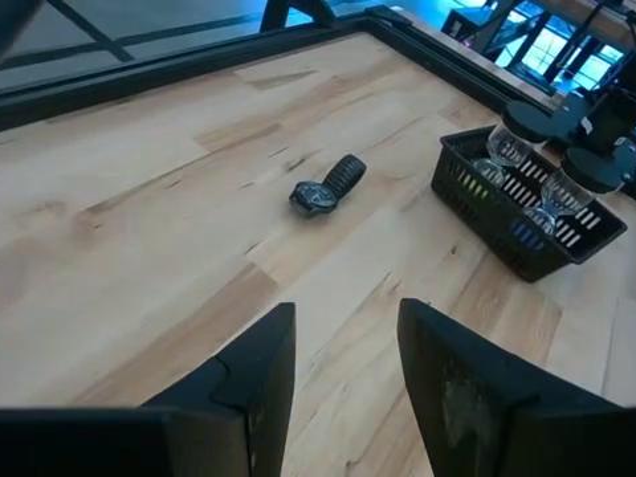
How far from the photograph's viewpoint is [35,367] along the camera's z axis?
0.210m

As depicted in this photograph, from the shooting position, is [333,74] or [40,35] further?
[40,35]

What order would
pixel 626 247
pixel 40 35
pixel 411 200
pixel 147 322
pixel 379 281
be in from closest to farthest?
1. pixel 147 322
2. pixel 379 281
3. pixel 411 200
4. pixel 626 247
5. pixel 40 35

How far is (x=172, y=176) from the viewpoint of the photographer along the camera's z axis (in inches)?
12.85

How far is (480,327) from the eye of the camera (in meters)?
0.323

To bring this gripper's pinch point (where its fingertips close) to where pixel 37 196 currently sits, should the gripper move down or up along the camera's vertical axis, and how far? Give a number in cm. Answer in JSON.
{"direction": "up", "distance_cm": 4.7}

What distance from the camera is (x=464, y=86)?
620 millimetres

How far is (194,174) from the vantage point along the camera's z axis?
336 mm

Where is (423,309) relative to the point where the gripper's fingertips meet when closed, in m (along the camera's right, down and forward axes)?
(0.015, -0.004, -0.011)

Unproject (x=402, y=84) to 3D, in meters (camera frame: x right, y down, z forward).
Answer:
(0.112, -0.206, 0.575)

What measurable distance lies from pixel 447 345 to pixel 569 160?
31.2cm

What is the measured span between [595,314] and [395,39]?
473 mm

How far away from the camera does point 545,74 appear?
2727 millimetres

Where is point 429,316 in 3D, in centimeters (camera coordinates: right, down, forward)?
(2.4, 1.7, 9.4)

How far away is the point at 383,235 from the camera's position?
358mm

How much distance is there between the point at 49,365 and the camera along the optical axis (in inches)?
8.36

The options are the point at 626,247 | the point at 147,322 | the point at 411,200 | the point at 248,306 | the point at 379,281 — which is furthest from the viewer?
the point at 626,247

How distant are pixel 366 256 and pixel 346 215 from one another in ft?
0.143

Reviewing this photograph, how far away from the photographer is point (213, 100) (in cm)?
41.1

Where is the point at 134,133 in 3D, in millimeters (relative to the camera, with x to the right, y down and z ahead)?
(-149, -85, 345)

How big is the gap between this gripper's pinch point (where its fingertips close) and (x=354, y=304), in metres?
0.194

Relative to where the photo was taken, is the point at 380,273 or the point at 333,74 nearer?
the point at 380,273

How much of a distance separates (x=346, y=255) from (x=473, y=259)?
123 millimetres

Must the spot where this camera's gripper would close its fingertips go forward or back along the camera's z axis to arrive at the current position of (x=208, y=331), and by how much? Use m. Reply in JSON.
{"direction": "forward", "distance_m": 0.143}

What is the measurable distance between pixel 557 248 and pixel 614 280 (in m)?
0.138

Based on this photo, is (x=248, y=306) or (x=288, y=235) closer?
(x=248, y=306)

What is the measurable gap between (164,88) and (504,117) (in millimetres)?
304
